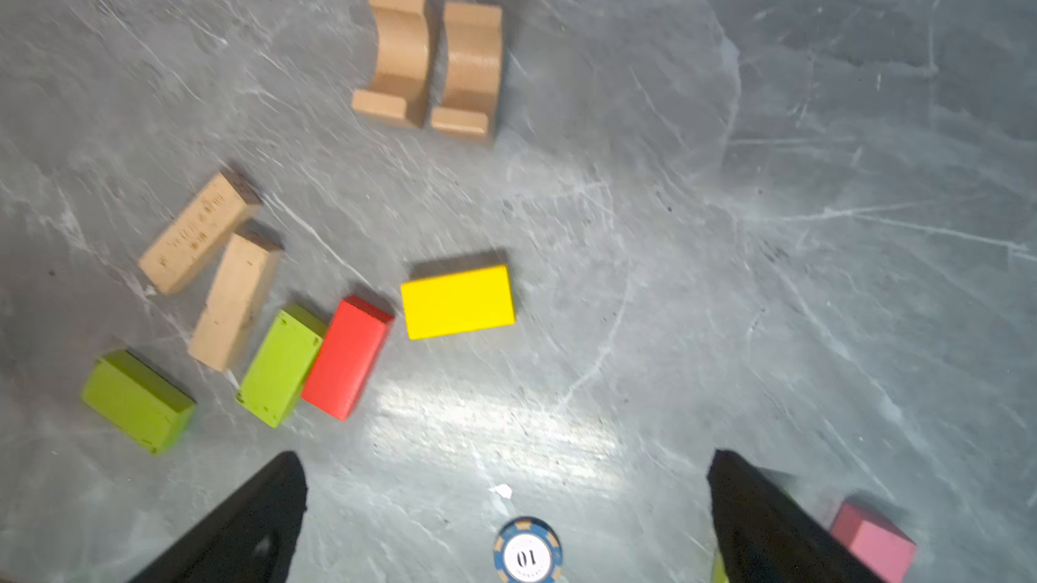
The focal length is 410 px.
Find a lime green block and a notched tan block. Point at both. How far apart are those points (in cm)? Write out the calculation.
Lime green block: pixel (129, 393), depth ≈ 25.0 cm
Notched tan block: pixel (227, 204), depth ≈ 23.9 cm
Offset across the image ≈ 12.6 cm
Depth offset = 25.0 − 23.9 = 1.1 cm
Total distance = √(offset across the image² + depth offset²) = √(12.6² + 1.1²) = 12.6 cm
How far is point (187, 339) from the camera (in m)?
0.261
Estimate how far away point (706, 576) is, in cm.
23.3
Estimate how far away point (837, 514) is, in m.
0.223
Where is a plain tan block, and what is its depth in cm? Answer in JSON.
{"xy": [394, 97], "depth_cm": 21.0}
